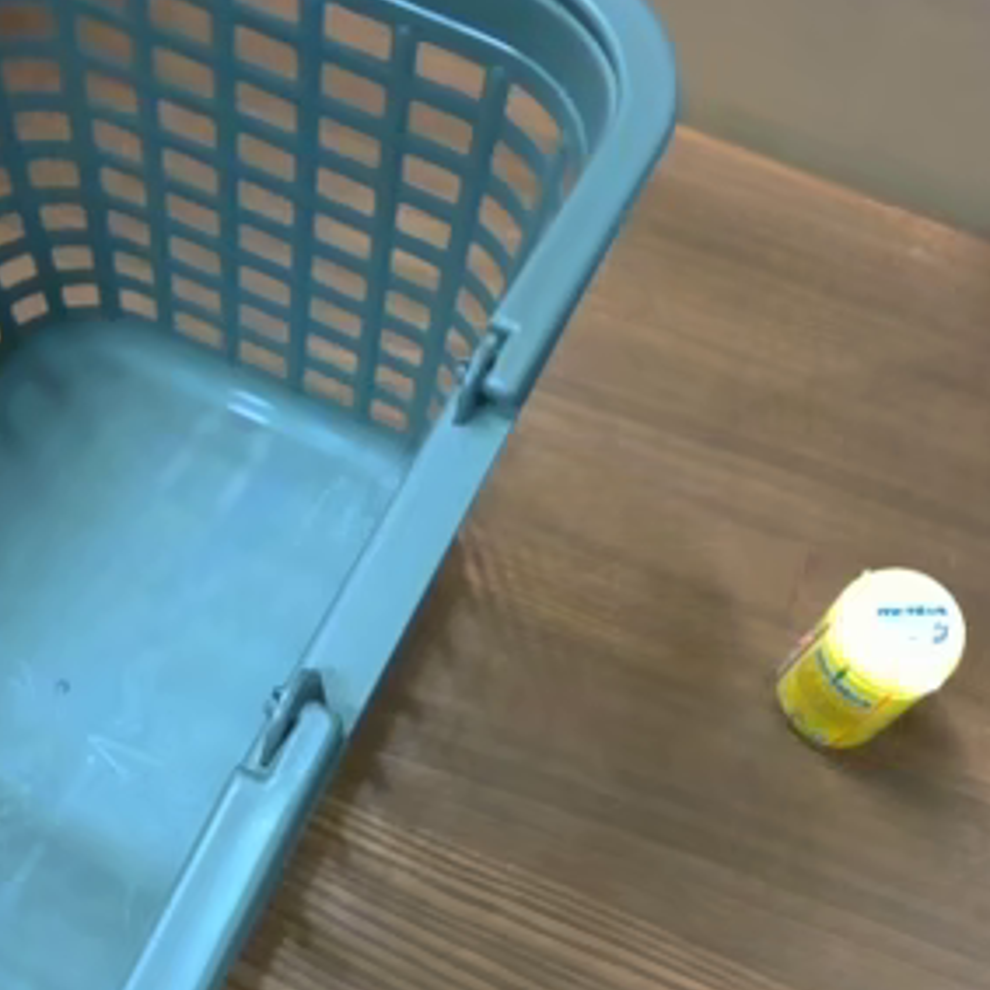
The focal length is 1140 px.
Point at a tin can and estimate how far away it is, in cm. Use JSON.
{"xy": [869, 666], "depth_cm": 48.3}
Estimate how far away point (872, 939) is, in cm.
51.7
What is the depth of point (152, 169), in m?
0.47
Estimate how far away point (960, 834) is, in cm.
54.6
